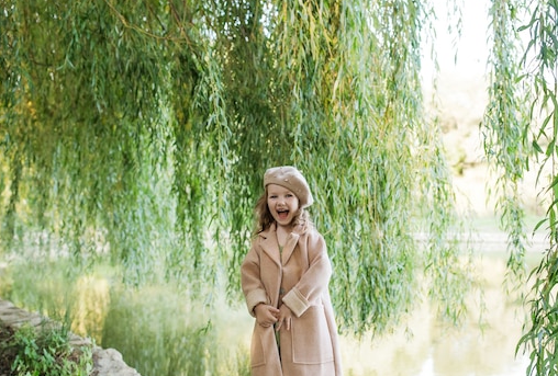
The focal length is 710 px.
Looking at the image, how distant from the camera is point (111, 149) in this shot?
438 cm

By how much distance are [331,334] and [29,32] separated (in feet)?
8.70

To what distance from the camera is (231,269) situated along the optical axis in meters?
4.11

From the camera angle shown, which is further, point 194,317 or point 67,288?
point 67,288

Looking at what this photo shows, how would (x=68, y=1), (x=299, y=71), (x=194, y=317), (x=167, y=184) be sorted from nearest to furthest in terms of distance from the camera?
1. (x=299, y=71)
2. (x=68, y=1)
3. (x=167, y=184)
4. (x=194, y=317)

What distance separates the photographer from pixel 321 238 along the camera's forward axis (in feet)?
8.93

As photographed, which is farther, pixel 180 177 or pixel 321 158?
pixel 180 177

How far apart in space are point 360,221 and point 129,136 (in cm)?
158

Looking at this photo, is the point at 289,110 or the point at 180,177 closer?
the point at 289,110

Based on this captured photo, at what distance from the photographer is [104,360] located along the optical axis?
4.57 metres

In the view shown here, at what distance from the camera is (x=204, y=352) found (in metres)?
7.19

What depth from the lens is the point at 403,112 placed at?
3689 mm

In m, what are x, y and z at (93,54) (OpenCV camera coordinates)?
(-0.99, -0.72, 3.84)

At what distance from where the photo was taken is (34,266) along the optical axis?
8809mm

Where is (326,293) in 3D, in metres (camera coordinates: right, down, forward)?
(0.19, 0.41, 2.79)

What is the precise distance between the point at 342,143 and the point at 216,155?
66 cm

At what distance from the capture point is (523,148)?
3713 mm

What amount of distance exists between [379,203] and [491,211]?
48.6 ft

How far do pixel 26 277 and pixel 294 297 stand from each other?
9307 mm

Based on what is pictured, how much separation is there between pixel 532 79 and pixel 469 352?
4651 mm

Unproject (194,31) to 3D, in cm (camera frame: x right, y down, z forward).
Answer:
(-43, -80, 365)

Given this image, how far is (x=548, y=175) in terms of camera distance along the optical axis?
2529 millimetres

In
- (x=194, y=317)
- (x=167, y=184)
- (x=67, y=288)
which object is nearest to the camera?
(x=167, y=184)
